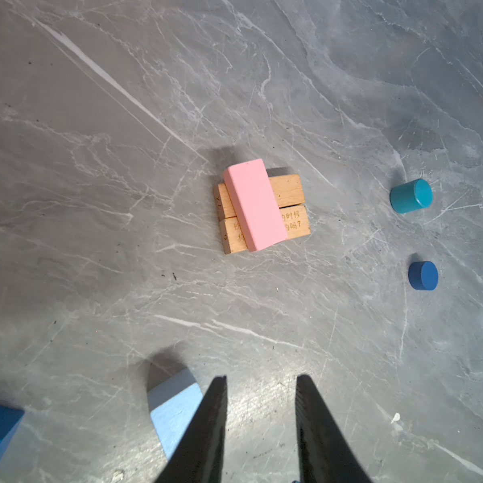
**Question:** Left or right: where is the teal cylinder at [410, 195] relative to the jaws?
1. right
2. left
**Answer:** 1. right

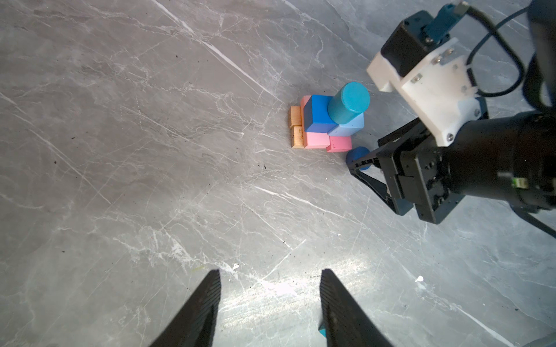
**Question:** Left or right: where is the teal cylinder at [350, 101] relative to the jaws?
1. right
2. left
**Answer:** 1. right

